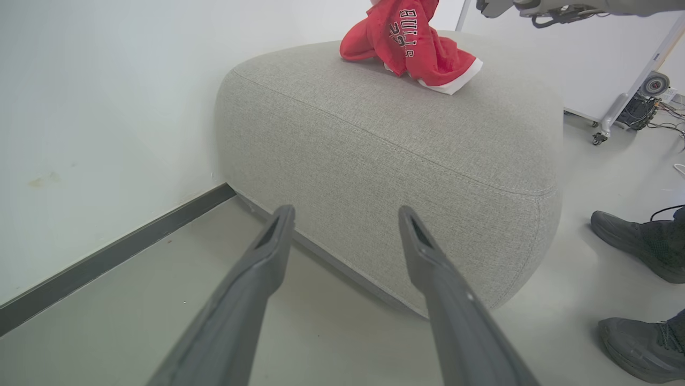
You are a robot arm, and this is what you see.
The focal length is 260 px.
### Which is more close to camera, point column 136, row 209 or point column 408, row 192?
Point column 408, row 192.

### Does point column 267, row 75 appear deeper in the image than point column 533, row 218?
Yes.

### Measure point column 533, row 218 to point column 187, row 229, straight line.
61.5 cm.

### Distance of point column 612, row 155 relative to point column 339, row 262?
150.5 cm.

### How far into the scene is point column 339, row 262, counting from the camera?
44.5 cm.

